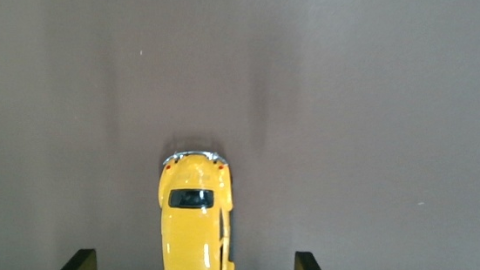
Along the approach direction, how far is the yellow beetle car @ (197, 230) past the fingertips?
1.2 inches in the pointing direction.
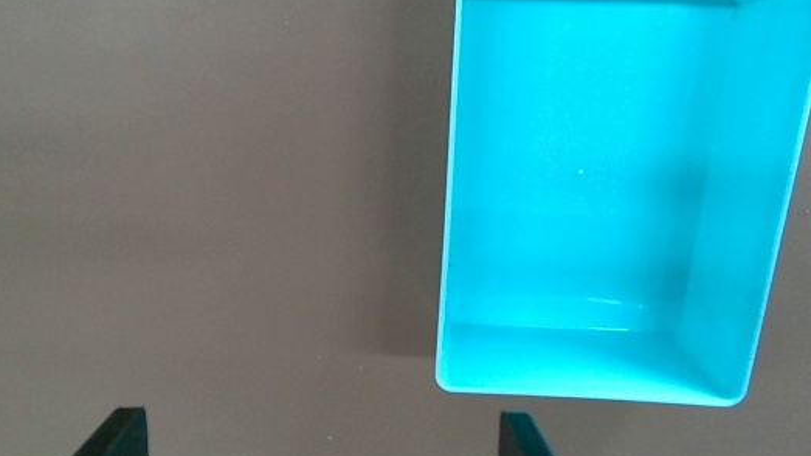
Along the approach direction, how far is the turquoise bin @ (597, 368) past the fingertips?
12.8 inches in the pointing direction.
